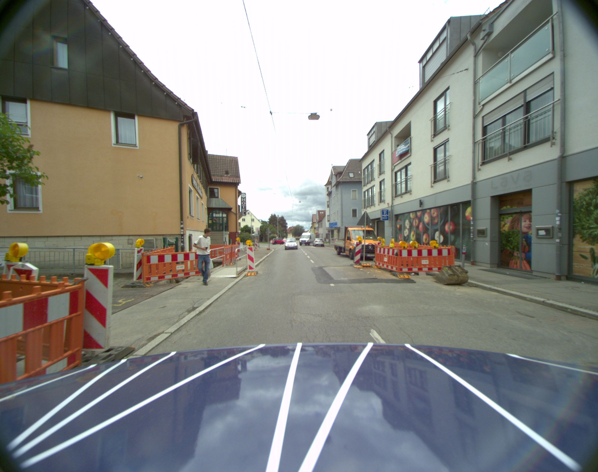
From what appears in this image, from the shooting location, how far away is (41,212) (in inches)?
309

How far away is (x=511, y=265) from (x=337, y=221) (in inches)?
1159

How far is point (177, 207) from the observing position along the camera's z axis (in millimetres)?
9354

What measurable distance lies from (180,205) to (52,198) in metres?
4.29

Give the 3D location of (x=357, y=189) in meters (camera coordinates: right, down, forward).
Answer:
(9.57, -8.03, 34.78)

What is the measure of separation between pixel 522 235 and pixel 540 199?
164 cm

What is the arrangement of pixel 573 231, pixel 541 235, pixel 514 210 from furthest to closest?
pixel 514 210, pixel 541 235, pixel 573 231

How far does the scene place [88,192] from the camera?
8307mm

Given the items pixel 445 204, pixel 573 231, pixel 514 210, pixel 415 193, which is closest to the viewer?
pixel 573 231

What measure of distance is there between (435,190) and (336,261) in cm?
735

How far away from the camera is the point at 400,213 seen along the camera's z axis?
55.0 feet

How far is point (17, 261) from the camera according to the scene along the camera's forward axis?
7.73 metres

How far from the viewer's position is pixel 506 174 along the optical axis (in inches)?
325

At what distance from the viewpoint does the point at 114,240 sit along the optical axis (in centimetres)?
868

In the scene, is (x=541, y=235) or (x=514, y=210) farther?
(x=514, y=210)

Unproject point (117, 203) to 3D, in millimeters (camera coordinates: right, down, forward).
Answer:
(-7507, -1439, 8642)

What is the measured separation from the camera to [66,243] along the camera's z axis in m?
8.16

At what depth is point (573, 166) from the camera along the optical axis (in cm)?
624

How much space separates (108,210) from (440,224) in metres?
16.5

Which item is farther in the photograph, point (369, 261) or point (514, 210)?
point (369, 261)

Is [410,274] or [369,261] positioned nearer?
[410,274]

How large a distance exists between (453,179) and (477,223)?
2.85 meters

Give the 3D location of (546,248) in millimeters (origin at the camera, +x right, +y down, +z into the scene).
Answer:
(8191, 342, 6975)
